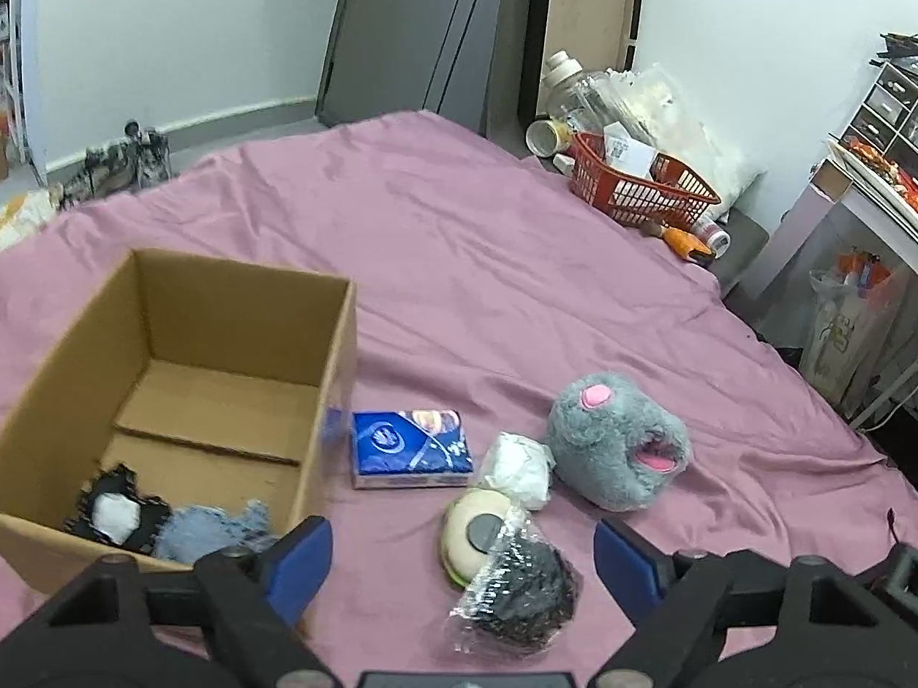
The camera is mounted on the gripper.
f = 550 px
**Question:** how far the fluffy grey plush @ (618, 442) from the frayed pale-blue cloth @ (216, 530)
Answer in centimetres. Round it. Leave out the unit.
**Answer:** 22

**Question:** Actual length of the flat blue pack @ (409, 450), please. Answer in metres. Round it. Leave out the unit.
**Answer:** 0.07

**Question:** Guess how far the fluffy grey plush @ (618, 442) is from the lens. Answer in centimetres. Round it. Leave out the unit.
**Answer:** 30

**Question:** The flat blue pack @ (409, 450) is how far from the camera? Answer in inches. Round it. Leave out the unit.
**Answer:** 12

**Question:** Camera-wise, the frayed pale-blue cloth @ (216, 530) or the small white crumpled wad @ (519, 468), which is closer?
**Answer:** frayed pale-blue cloth

